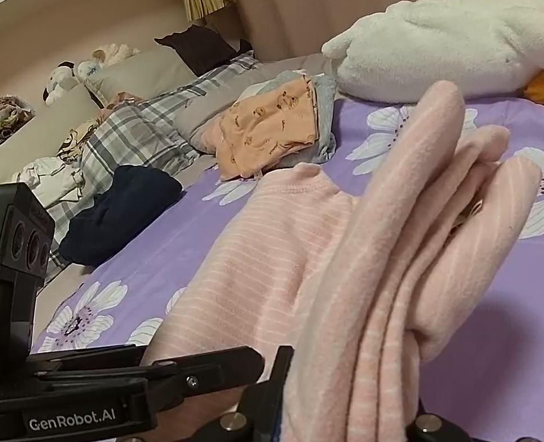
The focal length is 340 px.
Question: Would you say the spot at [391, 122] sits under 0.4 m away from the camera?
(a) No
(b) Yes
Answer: a

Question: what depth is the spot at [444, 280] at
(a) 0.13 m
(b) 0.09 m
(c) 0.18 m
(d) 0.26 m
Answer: b

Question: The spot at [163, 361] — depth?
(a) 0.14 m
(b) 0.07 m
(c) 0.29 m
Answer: a

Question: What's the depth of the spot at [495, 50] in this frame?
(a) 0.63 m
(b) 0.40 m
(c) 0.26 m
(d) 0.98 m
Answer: b

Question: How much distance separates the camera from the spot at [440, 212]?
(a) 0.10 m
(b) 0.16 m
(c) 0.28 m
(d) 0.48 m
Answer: a

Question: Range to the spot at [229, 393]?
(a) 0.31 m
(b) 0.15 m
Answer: b

